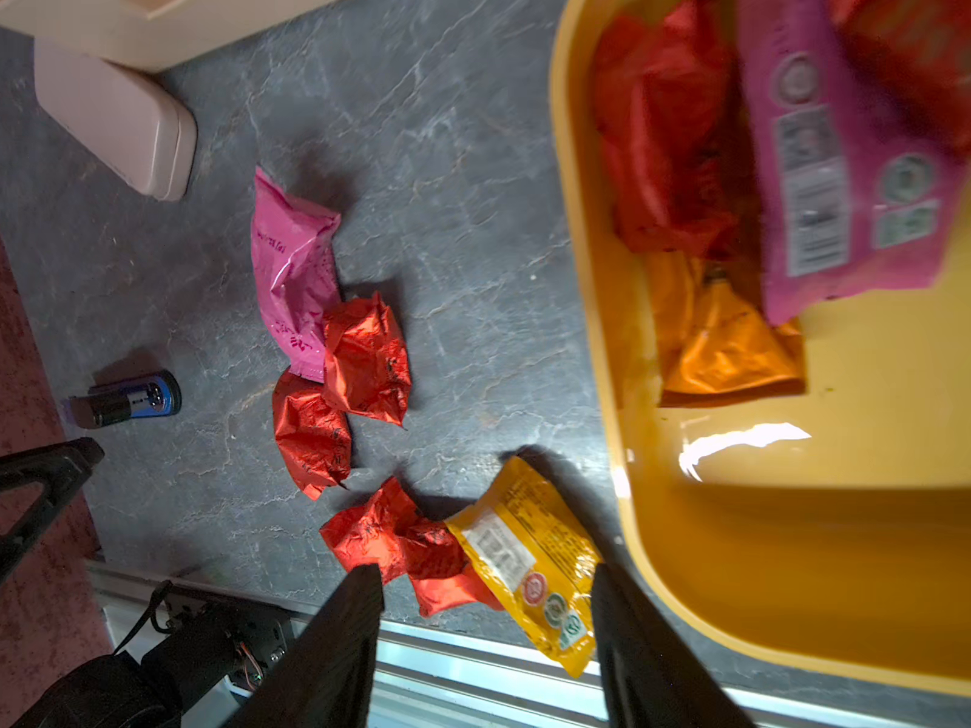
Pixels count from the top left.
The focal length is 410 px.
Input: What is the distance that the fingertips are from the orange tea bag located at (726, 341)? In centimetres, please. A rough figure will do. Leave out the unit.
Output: 13
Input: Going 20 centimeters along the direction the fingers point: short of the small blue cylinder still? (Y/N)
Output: Y
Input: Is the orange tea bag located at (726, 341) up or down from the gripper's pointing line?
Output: up
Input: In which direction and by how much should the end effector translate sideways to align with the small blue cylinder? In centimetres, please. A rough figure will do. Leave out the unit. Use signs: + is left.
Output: 32
